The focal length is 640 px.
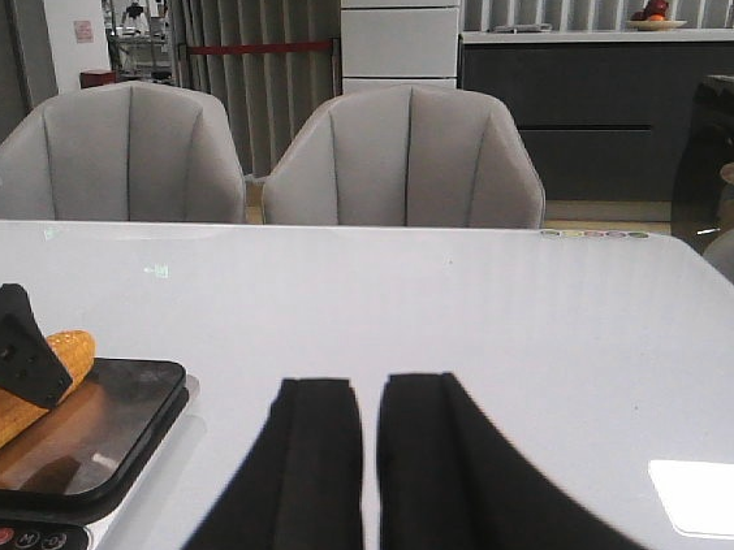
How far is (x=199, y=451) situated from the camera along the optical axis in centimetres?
43.4

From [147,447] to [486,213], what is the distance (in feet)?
2.637

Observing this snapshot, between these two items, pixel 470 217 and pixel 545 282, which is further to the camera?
pixel 470 217

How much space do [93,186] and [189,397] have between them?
877 millimetres

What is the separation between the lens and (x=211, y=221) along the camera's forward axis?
1132mm

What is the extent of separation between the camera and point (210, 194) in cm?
112.5

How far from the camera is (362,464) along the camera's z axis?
0.327 feet

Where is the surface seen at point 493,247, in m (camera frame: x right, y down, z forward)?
(0.160, -0.035, 0.809)

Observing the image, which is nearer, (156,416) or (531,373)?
(156,416)

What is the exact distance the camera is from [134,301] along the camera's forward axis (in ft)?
2.209

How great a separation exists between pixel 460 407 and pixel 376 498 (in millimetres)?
273

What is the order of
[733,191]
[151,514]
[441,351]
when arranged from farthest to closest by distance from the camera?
[733,191] > [441,351] > [151,514]

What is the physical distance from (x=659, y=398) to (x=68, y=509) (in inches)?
16.11

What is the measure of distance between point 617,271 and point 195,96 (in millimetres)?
839

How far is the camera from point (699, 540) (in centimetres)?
36.6

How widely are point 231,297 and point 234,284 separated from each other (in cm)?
3.7

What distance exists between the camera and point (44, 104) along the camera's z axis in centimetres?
118.6

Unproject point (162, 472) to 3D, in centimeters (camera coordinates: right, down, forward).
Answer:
(-13.1, 12.6, 41.4)

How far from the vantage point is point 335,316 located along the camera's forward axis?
0.631 m

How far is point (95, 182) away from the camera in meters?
1.204

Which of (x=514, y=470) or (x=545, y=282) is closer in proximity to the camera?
(x=514, y=470)

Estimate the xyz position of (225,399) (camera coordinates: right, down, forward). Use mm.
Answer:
(-108, 95, 494)

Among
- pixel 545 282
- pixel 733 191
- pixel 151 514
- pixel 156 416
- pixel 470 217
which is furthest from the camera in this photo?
pixel 733 191
